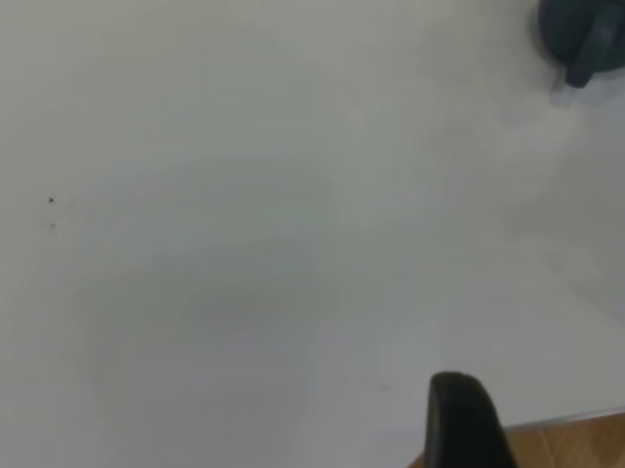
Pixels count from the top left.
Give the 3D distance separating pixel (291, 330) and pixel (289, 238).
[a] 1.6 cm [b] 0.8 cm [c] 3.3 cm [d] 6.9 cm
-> d
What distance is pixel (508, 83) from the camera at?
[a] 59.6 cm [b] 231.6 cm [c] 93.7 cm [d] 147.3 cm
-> a
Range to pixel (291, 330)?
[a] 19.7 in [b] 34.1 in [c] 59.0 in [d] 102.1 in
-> a
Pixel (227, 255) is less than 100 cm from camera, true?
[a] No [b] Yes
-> b
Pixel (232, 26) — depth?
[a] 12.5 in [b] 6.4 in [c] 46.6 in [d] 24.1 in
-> d
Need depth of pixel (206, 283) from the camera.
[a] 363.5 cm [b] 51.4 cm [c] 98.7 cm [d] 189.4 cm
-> b
